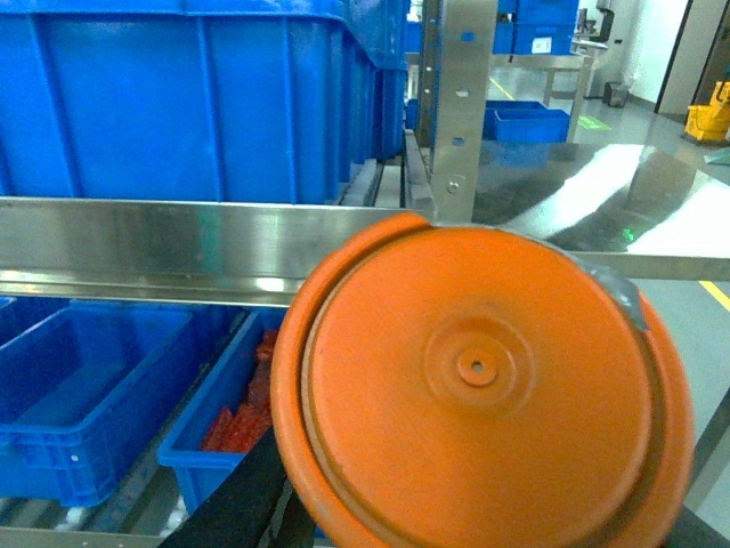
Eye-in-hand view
the round orange cap at (479,383) depth value - 7 centimetres
the point at (136,101) camera range - 36 centimetres
direct distance the round orange cap at (479,383)–the crate at (195,103) - 37 centimetres
measured depth of the crate at (195,103) - 36 centimetres
viewer distance to the point at (184,319) - 105 centimetres
